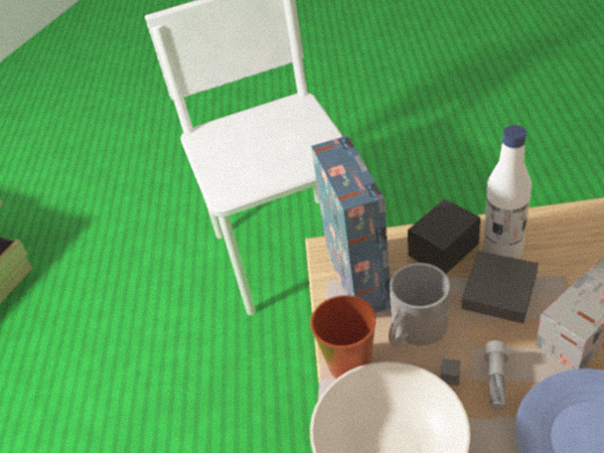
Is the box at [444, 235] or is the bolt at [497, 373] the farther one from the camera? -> The box
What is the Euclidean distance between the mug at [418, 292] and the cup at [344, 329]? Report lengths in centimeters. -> Roughly 13.1 centimetres
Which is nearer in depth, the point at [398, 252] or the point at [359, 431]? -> The point at [359, 431]
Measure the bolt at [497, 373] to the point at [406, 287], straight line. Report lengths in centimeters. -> Roughly 17.7 centimetres
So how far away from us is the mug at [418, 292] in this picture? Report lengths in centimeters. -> Roughly 102.3 centimetres
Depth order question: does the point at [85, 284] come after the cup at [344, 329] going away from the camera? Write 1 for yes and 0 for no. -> 1
